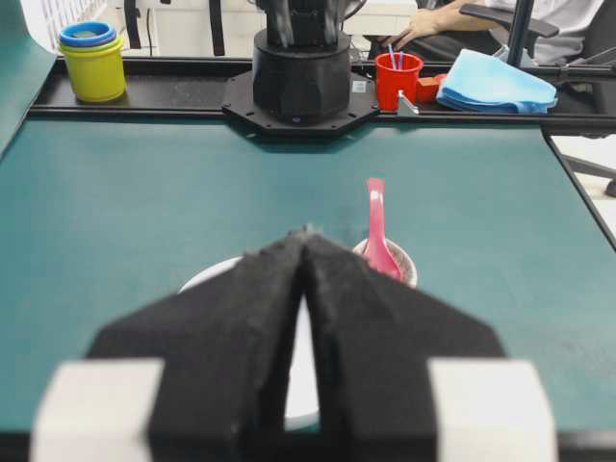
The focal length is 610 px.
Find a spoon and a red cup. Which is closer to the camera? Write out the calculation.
Spoon: at (375, 225), depth ≈ 53.6 cm
Red cup: at (397, 78), depth ≈ 83.7 cm
Compare the depths: 53.6 < 83.7
Answer: spoon
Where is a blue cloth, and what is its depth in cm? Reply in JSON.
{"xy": [496, 87], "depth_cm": 86.9}
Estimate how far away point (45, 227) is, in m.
0.620
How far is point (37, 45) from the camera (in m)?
0.877
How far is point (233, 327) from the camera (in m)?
0.071
